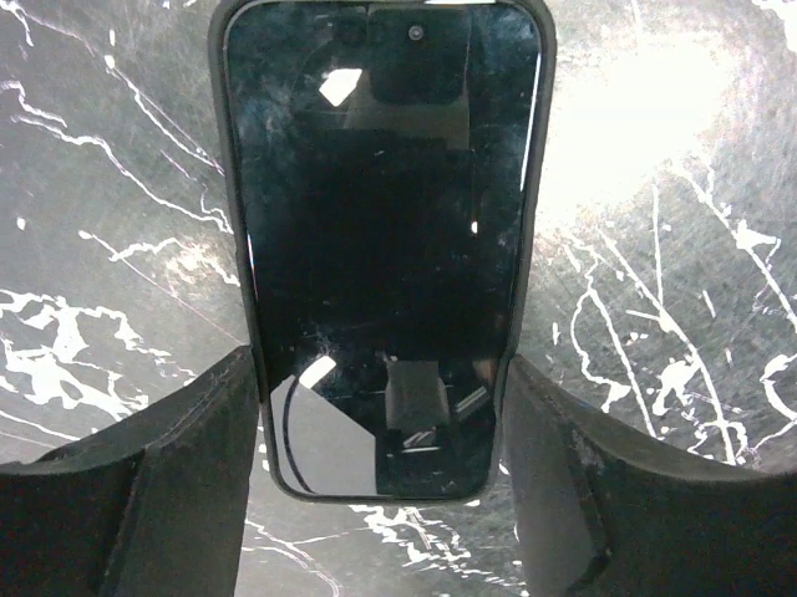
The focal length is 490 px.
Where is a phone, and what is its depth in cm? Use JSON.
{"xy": [382, 124], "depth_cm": 11.5}
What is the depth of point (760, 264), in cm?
13.5
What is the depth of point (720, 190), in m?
0.126
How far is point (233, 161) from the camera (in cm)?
12.1
